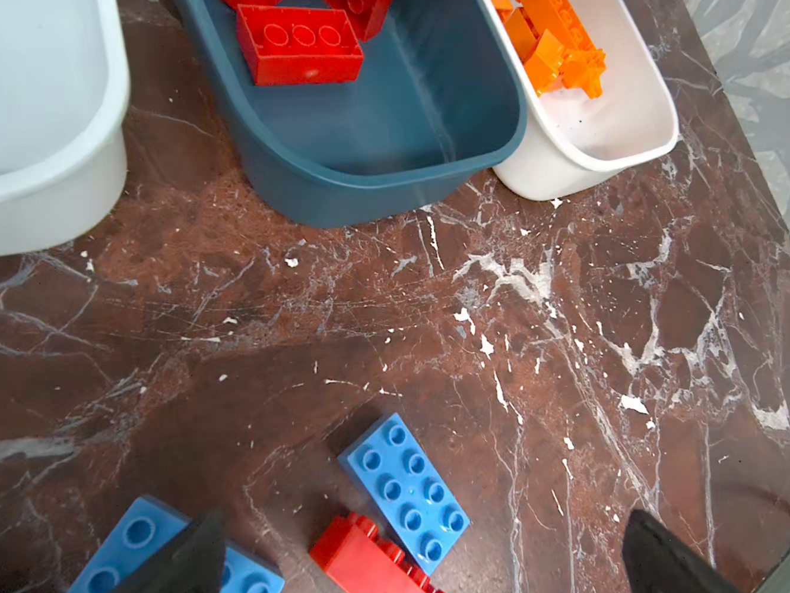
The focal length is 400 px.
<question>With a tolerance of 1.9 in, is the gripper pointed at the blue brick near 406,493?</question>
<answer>No.</answer>
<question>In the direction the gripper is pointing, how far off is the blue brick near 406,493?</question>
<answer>About 7.0 cm.</answer>
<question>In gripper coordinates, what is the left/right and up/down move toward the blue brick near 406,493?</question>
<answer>Left: 0.6 cm; down: 7.0 cm.</answer>
